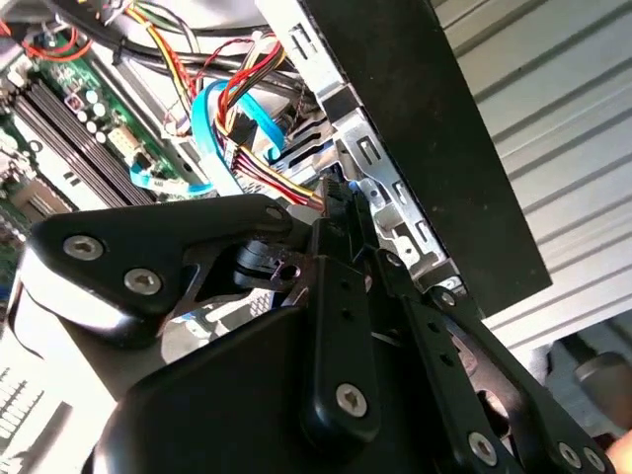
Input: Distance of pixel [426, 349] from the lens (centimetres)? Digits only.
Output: 8.6
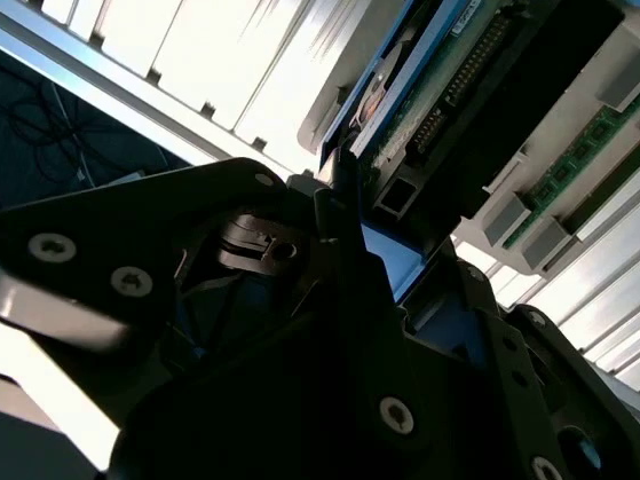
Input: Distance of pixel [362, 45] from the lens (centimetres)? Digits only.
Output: 26.6
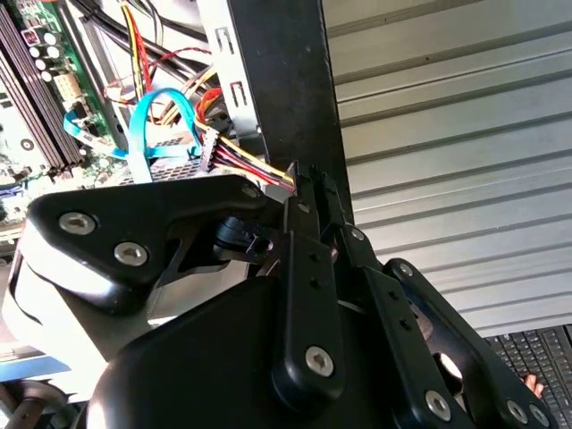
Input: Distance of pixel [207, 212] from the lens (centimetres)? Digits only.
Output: 9.8
